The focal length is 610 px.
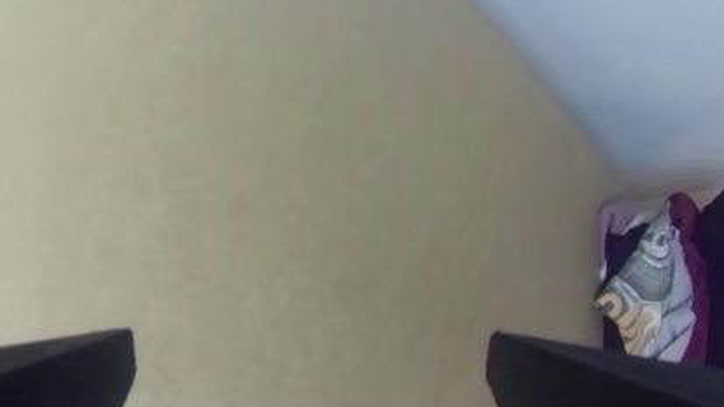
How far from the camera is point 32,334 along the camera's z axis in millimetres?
236

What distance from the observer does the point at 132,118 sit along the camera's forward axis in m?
0.294

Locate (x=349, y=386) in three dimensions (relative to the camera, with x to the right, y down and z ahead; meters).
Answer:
(-0.007, 0.121, 0.388)

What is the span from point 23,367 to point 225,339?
25.9cm

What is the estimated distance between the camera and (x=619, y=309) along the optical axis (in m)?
0.735

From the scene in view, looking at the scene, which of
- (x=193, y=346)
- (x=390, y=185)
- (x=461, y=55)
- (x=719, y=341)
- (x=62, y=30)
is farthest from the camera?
(x=719, y=341)

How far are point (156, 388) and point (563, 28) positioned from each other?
2.325ft

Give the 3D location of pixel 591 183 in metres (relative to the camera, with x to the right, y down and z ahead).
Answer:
(0.331, -0.028, 0.826)

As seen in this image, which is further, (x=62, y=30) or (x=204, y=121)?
(x=204, y=121)

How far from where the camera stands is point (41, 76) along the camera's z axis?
0.257 metres

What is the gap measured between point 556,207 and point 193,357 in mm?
521

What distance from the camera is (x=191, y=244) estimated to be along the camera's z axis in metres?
0.312

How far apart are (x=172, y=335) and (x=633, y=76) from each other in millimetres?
806

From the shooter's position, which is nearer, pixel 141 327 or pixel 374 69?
pixel 141 327

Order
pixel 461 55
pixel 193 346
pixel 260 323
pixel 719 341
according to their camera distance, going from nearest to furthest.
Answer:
pixel 193 346 < pixel 260 323 < pixel 461 55 < pixel 719 341

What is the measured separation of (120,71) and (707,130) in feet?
3.299

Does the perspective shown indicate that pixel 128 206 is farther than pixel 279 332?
No

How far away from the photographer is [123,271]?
0.278m

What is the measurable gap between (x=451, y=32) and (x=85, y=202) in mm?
411

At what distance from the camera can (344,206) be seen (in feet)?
1.351

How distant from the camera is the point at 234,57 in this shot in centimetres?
35.4

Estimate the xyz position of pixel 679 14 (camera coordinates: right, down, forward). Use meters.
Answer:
(0.431, -0.248, 0.706)

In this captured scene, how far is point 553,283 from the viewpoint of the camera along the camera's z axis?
2.176 ft
